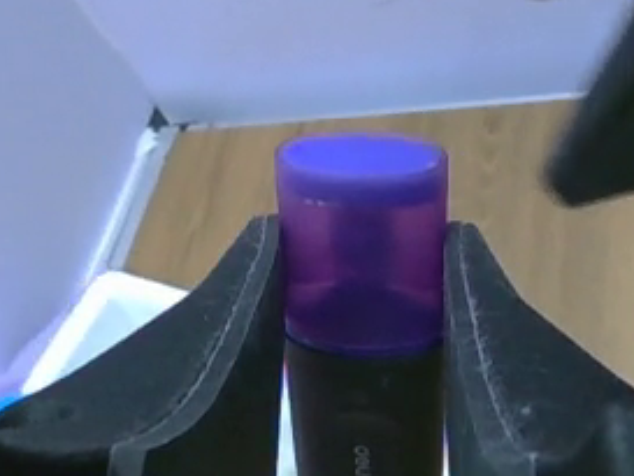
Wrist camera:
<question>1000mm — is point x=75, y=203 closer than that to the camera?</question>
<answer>Yes</answer>
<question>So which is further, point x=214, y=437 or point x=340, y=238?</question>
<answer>point x=340, y=238</answer>
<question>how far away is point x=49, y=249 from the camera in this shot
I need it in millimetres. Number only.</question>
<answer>738</answer>
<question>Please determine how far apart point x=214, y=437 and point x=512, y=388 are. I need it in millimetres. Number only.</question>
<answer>27</answer>
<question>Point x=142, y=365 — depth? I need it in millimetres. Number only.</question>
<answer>93</answer>
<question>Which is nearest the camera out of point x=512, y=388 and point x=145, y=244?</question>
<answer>point x=512, y=388</answer>
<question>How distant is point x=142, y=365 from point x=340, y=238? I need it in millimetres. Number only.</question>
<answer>45</answer>
